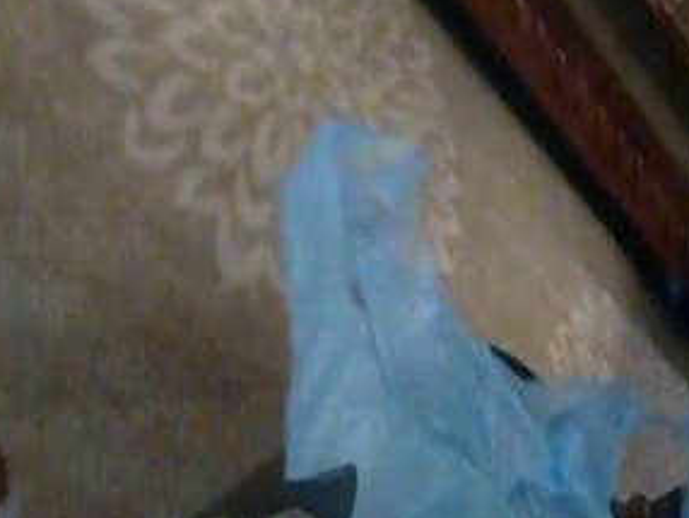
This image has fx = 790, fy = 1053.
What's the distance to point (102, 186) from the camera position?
23.8 inches.
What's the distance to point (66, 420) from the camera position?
20.8 inches.
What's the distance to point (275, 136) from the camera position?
28.8 inches.
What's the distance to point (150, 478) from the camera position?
21.5 inches.
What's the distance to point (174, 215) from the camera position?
24.9 inches.
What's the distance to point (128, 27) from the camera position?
26.3 inches.
